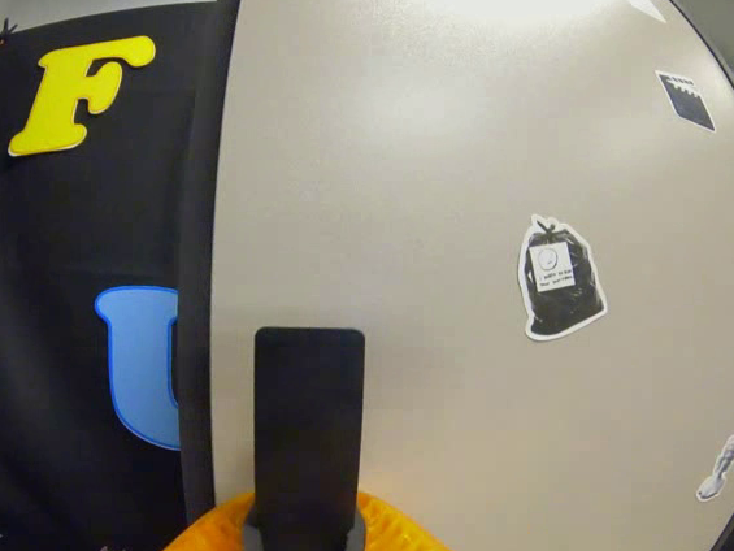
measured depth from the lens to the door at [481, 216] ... 0.152 meters
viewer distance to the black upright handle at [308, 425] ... 0.107 meters
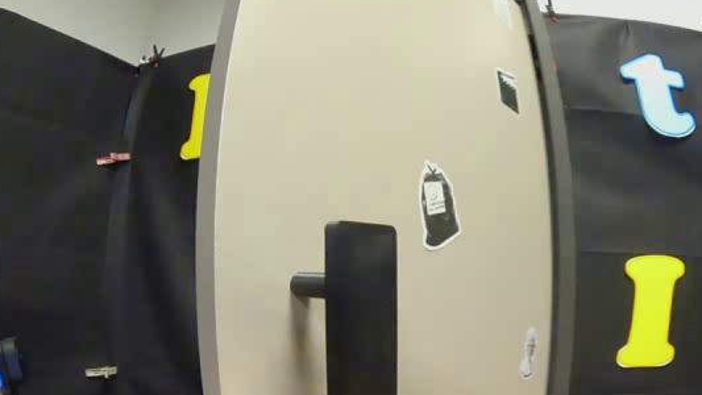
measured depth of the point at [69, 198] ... 0.993 meters
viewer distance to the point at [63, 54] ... 1.009 meters
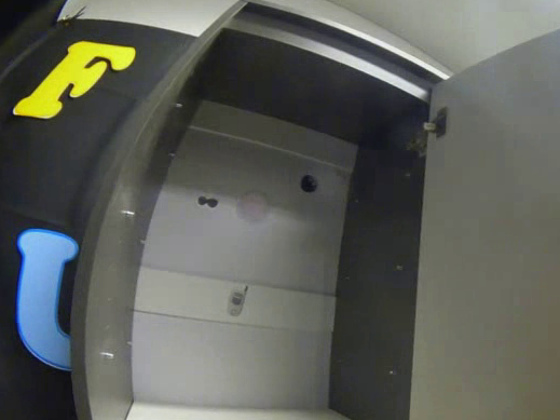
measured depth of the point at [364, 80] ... 0.488 meters
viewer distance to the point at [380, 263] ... 0.485 meters
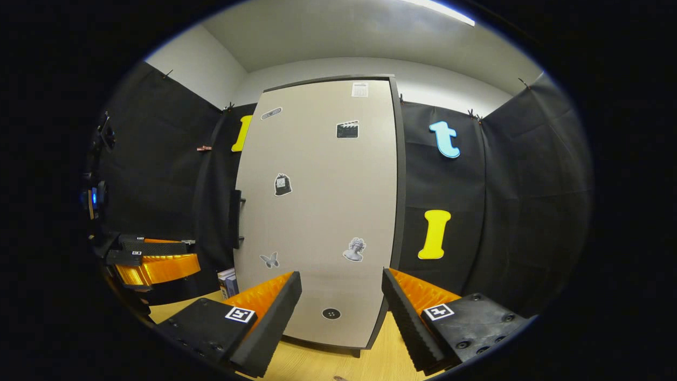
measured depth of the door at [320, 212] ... 0.302 meters
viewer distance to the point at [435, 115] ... 0.826 meters
